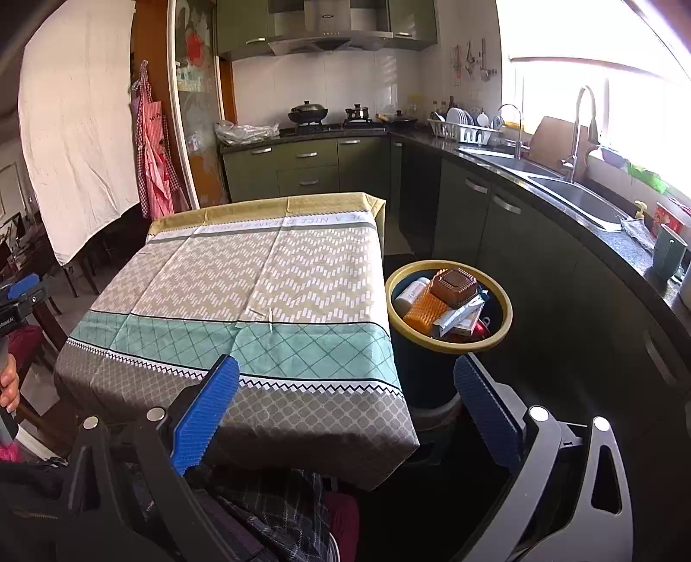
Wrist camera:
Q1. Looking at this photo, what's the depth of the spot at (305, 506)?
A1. 28.0 cm

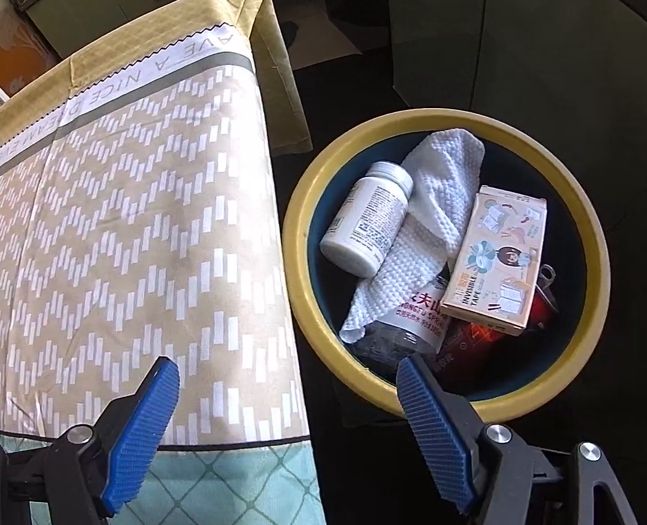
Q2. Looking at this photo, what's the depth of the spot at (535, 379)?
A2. 17.8 cm

